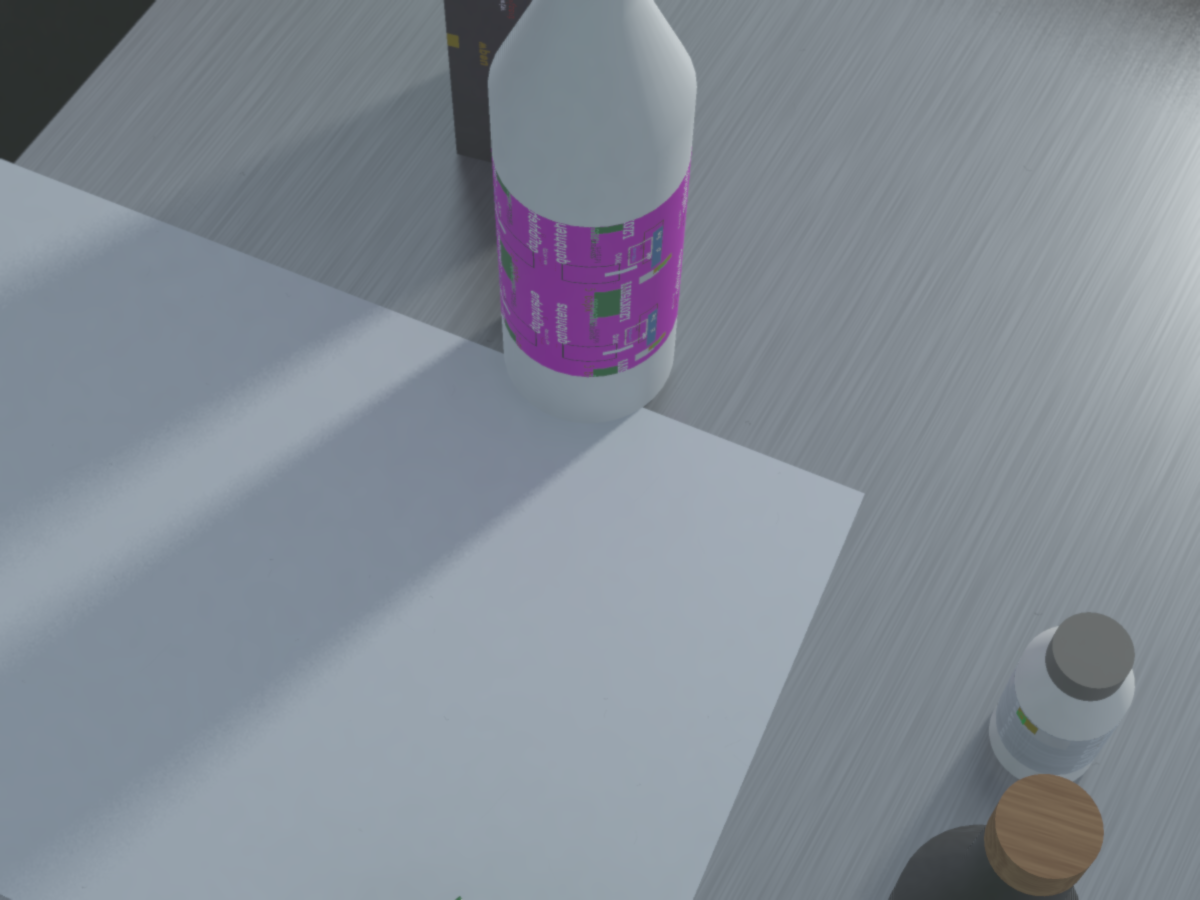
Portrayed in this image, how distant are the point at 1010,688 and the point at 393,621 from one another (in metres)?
0.251

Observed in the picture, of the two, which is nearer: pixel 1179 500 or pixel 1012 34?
pixel 1179 500

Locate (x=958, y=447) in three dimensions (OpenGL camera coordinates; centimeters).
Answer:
(15.6, 0.1, -87.3)

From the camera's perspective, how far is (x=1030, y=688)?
75.0 cm

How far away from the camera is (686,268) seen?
91.6cm

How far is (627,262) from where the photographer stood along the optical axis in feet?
2.524

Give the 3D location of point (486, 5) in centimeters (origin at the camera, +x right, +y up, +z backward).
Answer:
(-4.8, 18.7, -84.4)

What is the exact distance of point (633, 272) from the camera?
2.550ft

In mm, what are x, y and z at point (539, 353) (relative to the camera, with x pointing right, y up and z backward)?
(-25, 40, -836)

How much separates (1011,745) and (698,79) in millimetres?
364

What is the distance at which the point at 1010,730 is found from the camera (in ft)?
2.560

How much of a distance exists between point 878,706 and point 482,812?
6.54 inches

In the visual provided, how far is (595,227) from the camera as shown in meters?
0.744

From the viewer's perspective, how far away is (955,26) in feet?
3.230

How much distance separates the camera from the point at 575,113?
699 millimetres

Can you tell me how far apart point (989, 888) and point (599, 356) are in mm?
319

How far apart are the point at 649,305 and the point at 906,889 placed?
27.3 centimetres

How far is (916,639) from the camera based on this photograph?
83.1 centimetres

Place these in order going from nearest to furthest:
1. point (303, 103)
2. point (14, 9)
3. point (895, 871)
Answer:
point (895, 871) → point (303, 103) → point (14, 9)

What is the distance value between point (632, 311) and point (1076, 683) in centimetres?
22.5

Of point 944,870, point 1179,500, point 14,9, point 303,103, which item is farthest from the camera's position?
point 14,9

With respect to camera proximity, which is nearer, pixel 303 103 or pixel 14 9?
pixel 303 103

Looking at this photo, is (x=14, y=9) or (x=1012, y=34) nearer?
(x=1012, y=34)
